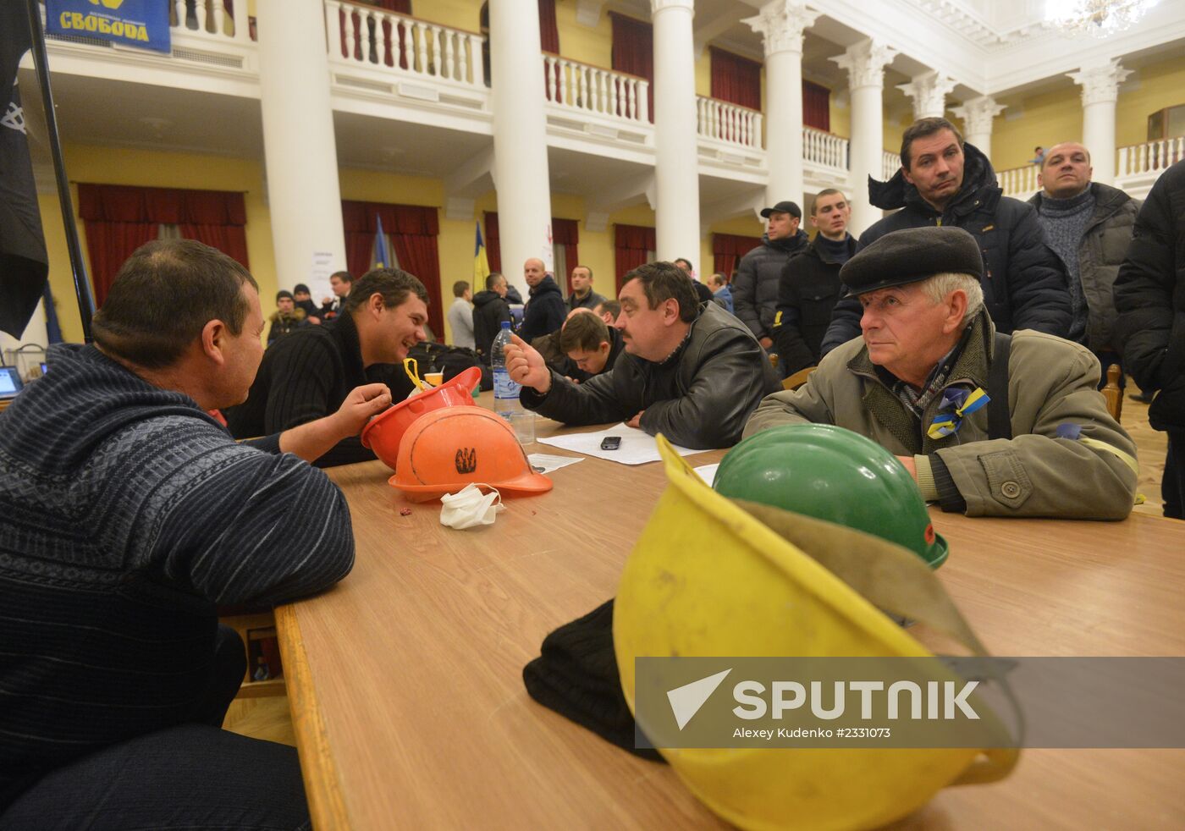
The vector from the orange hard hat at (462, 455) to the dark flat cap at (912, 259) has a length of 88 cm.
Going straight from the green hard hat at (833, 484) to the seated man leaning on table at (951, 383) covers 72 cm.
The depth of the dark flat cap at (912, 259) is 133 cm.
At full length, the dark flat cap at (912, 259) measures close to 25 cm.
